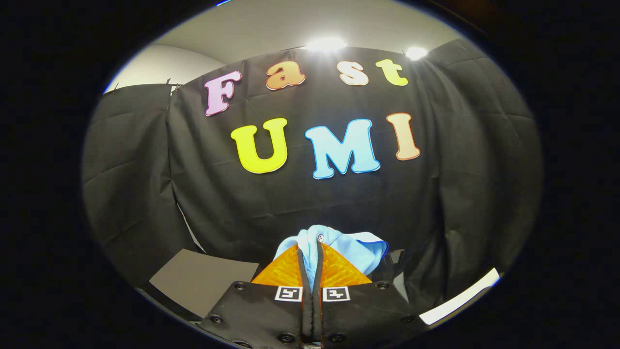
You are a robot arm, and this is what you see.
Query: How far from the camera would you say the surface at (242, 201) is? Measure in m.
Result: about 0.83 m
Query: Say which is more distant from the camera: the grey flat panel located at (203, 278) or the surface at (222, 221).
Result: the surface at (222, 221)
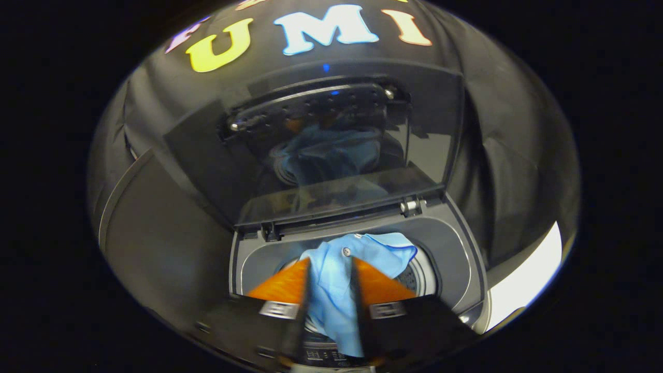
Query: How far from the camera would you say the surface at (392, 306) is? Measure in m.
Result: about 0.06 m
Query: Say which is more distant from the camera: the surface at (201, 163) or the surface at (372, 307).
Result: the surface at (201, 163)
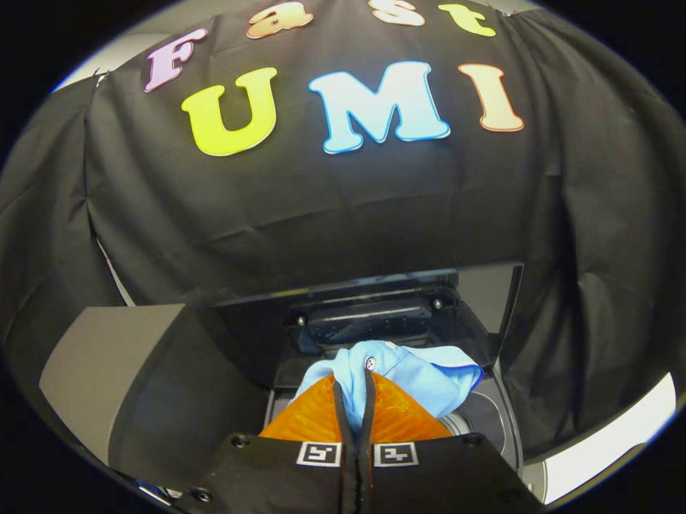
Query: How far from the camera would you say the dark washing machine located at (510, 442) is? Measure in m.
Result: about 0.20 m
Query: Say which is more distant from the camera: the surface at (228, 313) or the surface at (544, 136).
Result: the surface at (544, 136)
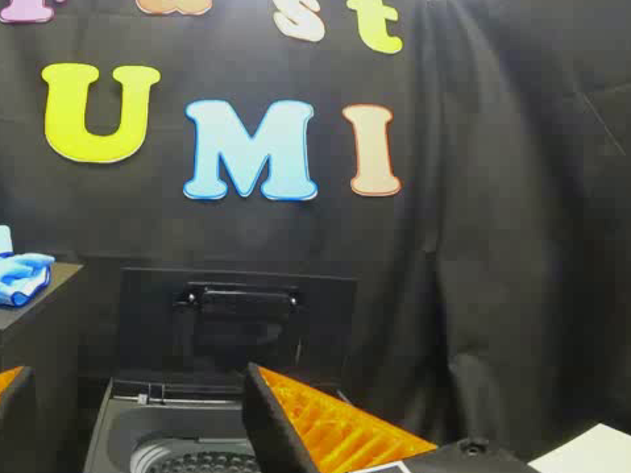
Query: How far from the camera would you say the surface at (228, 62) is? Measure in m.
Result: about 1.11 m
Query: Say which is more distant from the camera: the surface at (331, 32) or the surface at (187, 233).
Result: the surface at (331, 32)
